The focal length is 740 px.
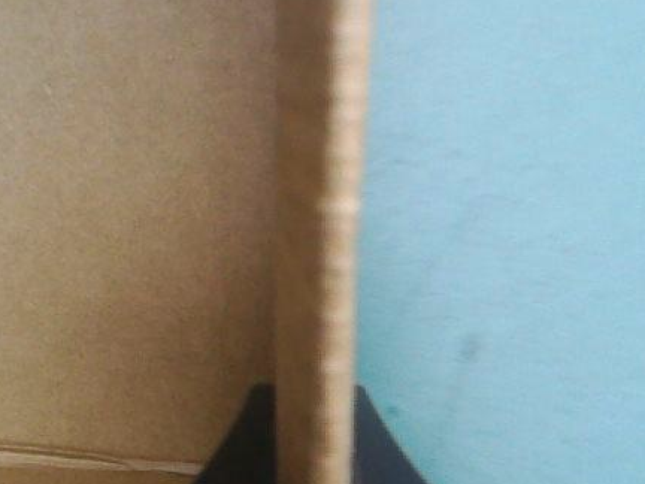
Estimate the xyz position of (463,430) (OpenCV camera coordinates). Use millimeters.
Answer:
(56, 75, 295)

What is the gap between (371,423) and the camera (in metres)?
0.103

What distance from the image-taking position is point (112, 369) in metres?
0.175

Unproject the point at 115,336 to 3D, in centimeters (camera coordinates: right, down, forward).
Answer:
(-4.9, 2.2, 17.3)

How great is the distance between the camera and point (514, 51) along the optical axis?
29.3 centimetres

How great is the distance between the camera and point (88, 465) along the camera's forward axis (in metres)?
0.183

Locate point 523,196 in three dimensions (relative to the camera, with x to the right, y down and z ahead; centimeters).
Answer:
(7.9, -1.8, 29.5)

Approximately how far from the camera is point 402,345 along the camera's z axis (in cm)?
29.3

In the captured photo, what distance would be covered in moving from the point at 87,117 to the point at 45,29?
0.77 inches

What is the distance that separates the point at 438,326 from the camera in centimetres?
29.4

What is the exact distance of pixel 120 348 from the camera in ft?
0.570

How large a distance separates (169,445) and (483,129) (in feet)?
0.585

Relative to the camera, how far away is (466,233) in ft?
0.964

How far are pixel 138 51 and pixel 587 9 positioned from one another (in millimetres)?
205

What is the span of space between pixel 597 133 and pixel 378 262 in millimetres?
100

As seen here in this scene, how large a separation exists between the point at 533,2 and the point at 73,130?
0.664ft

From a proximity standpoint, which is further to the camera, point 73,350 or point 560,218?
point 560,218

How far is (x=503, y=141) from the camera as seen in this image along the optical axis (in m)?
0.294

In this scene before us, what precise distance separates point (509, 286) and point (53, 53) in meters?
0.200

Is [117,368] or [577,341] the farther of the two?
[577,341]

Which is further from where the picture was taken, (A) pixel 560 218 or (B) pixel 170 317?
(A) pixel 560 218
